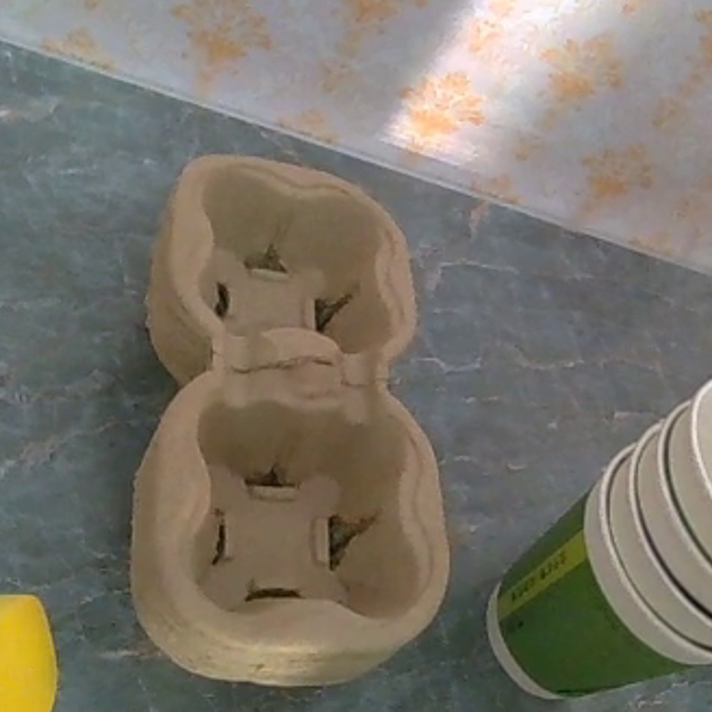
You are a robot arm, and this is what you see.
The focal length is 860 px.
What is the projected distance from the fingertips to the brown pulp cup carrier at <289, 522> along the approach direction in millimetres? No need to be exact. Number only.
196

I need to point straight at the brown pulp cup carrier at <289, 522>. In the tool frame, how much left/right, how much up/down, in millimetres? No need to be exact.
57 left, then 145 down

